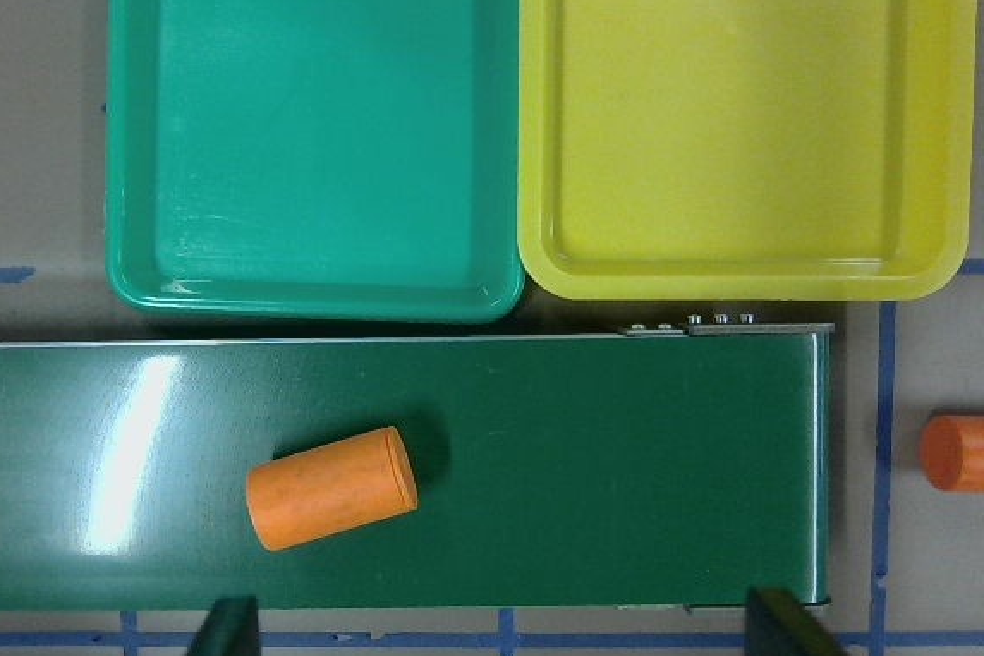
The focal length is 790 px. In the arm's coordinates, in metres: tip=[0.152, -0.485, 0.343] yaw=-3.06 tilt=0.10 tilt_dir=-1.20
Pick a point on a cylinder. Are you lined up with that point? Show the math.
Cylinder: pixel (356, 481)
Spot straight below the gripper: (476, 429)
Error right in the image ≈ -0.064 m
Error up in the image ≈ -0.024 m
Image right, in the arm's axes = (cos(yaw), sin(yaw)) = (cos(-3.06), sin(-3.06)) = (-0.997, -0.082)
Image up, in the arm's axes = (-sin(yaw), cos(yaw)) = (0.082, -0.997)
Move = error right × image right + error up × image up = -0.064 × (-0.997, -0.082) + (-0.024) × (0.082, -0.997) = (0.062, 0.029) m
Goal = tip + move = (0.152, -0.485) + (0.062, 0.029) = (0.214, -0.456) m
Length of the move = √(0.062² + 0.029²) = 0.068 m
Lined up (within 0.02 m)? 0.068 ≥ 0.02, so no
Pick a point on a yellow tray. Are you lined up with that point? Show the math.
Yellow tray: pixel (746, 81)
Spot straight below the gripper: (476, 429)
Error right in the image ≈ 0.173 m
Error up in the image ≈ 0.206 m
Image right, in the arm's axes = (cos(yaw), sin(yaw)) = (cos(-3.06), sin(-3.06)) = (-0.997, -0.082)
Image up, in the arm's axes = (-sin(yaw), cos(yaw)) = (0.082, -0.997)
Move = error right × image right + error up × image up = 0.173 × (-0.997, -0.082) + 0.206 × (0.082, -0.997) = (-0.156, -0.220) m
Goal = tip + move = (0.152, -0.485) + (-0.156, -0.220) = (-0.004, -0.705) m
Length of the move = √((-0.156)² + (-0.220)²) = 0.270 m
Lined up (within 0.02 m)? 0.270 ≥ 0.02, so no
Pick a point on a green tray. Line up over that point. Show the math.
Green tray: pixel (315, 107)
Spot straight below the gripper: (476, 429)
Error right in the image ≈ -0.095 m
Error up in the image ≈ 0.196 m
Image right, in the arm's axes = (cos(yaw), sin(yaw)) = (cos(-3.06), sin(-3.06)) = (-0.997, -0.082)
Image up, in the arm's axes = (-sin(yaw), cos(yaw)) = (0.082, -0.997)
Move = error right × image right + error up × image up = -0.095 × (-0.997, -0.082) + 0.196 × (0.082, -0.997) = (0.111, -0.188) m
Goal = tip + move = (0.152, -0.485) + (0.111, -0.188) = (0.263, -0.673) m
Length of the move = √(0.111² + (-0.188)²) = 0.218 m
Lined up before the move (within 0.02 m)? 0.218 ≥ 0.02, so no
